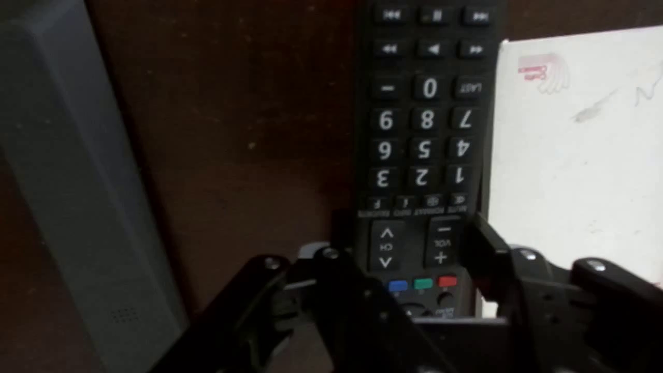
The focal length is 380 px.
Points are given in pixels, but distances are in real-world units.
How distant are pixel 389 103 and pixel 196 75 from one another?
0.089 m

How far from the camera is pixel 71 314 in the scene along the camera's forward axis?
0.199 meters

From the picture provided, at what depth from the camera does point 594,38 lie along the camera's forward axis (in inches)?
7.05

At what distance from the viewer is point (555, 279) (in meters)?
0.117

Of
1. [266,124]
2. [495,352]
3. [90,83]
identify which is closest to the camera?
[495,352]

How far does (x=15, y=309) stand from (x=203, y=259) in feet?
0.318

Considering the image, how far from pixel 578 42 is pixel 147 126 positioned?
0.665 feet

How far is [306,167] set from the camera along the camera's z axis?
187mm

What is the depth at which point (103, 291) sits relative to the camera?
0.174 m

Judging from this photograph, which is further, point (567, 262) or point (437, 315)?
point (567, 262)

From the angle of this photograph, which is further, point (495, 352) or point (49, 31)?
point (49, 31)

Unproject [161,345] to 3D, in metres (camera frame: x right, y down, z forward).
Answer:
(-0.088, 0.080, 0.194)

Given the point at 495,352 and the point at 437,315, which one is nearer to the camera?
the point at 495,352

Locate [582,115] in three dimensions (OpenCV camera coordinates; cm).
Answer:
(12.4, -3.6, 19.0)

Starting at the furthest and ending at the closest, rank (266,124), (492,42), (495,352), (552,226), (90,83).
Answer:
(552,226) → (266,124) → (90,83) → (492,42) → (495,352)

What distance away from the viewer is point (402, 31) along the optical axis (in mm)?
121

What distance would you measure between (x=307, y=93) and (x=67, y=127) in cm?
9.6

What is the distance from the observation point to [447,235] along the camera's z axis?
149 millimetres

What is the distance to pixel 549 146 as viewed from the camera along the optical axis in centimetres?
19.3

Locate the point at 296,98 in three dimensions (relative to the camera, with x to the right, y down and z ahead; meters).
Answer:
(-0.017, -0.041, 0.174)

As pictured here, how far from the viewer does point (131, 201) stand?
16.5 centimetres

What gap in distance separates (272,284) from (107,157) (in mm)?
97

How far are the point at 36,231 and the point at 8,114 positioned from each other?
67 mm
